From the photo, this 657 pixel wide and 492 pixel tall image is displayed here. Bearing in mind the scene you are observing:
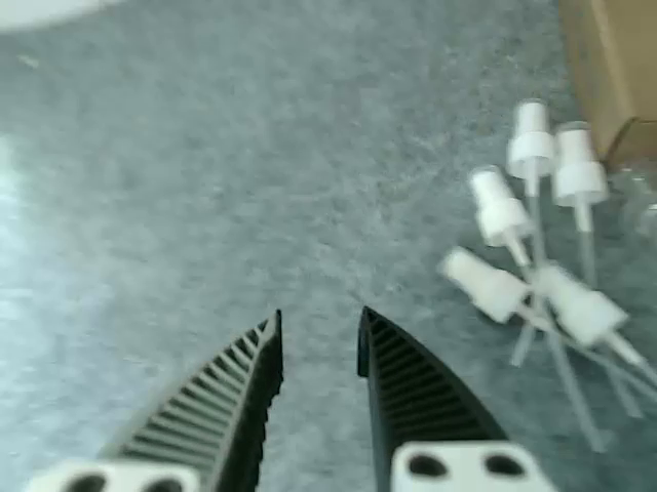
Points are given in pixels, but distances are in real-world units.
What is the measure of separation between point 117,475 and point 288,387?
18.0cm

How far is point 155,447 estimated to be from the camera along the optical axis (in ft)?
0.26

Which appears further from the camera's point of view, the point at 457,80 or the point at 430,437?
the point at 457,80

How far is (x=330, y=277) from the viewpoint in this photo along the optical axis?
0.25 meters

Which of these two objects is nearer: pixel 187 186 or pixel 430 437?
pixel 430 437

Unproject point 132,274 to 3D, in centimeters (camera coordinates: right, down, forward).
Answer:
(-12.4, 1.5, 29.4)

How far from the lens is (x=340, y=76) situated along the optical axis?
28.6cm

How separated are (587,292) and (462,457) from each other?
0.16 meters

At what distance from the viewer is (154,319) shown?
281 mm

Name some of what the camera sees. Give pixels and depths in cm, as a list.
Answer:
- spray tops (534, 235): 23.0 cm

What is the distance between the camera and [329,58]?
0.29 metres

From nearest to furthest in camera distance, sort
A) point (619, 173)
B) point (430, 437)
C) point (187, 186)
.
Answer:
point (430, 437)
point (619, 173)
point (187, 186)

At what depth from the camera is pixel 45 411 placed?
0.942 ft

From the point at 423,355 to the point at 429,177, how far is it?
0.542 feet

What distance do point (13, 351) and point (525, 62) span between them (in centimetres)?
36.3

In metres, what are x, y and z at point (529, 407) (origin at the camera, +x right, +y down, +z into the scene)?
(0.091, 0.072, 0.212)

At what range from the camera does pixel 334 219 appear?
0.26 metres

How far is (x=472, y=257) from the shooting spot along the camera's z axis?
228 millimetres
